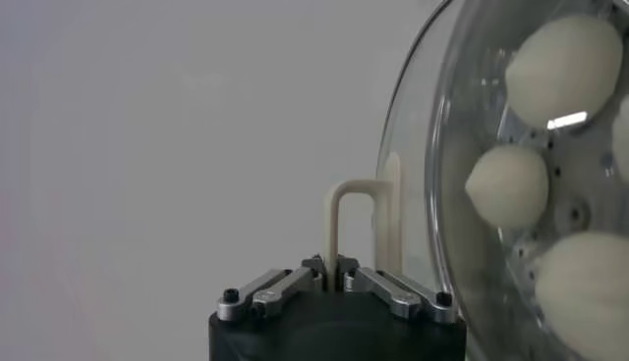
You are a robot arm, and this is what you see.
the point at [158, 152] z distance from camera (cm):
51.0
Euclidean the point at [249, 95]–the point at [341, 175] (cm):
19.8
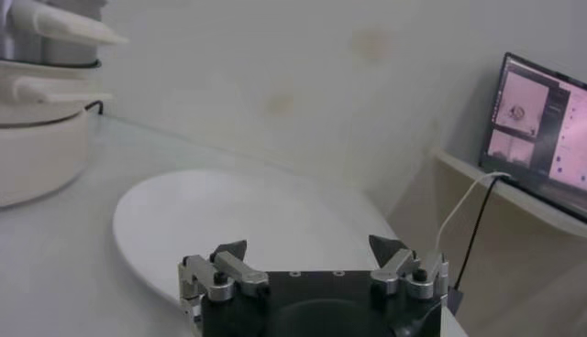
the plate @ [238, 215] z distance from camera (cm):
43.6
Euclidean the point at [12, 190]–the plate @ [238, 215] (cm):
24.7
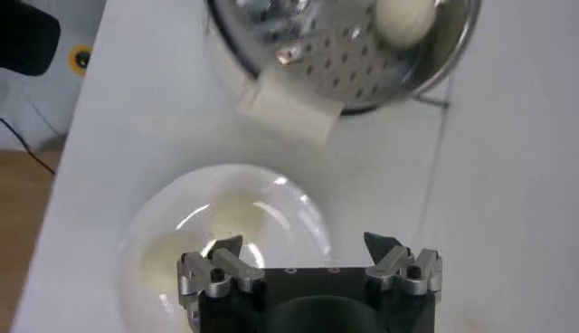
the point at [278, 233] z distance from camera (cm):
47.3
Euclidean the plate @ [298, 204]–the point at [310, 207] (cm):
1.9
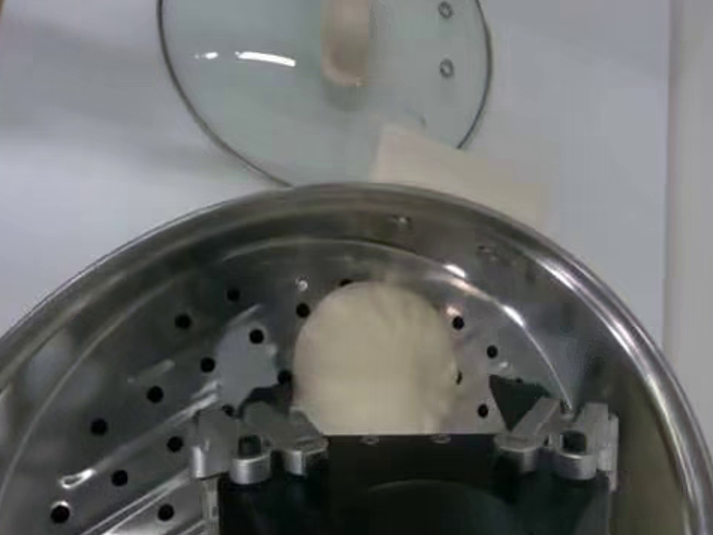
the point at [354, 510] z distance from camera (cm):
12.9
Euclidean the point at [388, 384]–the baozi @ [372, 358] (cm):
1.4
